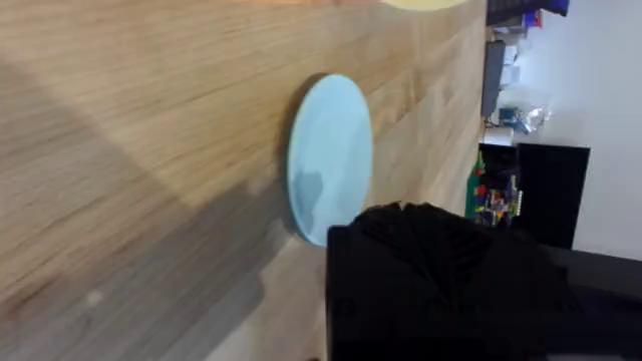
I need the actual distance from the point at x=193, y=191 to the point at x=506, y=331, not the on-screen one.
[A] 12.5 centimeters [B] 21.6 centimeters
[A]
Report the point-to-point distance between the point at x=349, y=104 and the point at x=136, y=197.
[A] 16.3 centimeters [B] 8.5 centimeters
[A]
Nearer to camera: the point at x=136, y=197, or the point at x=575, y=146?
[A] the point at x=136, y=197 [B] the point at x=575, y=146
[A]
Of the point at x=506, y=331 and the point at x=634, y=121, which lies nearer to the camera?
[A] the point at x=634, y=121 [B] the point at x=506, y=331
[B]
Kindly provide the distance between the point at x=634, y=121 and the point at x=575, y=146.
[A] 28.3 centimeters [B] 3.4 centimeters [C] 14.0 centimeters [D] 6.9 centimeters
[A]
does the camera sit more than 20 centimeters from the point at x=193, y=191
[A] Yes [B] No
[B]
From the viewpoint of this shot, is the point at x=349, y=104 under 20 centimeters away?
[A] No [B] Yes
[A]
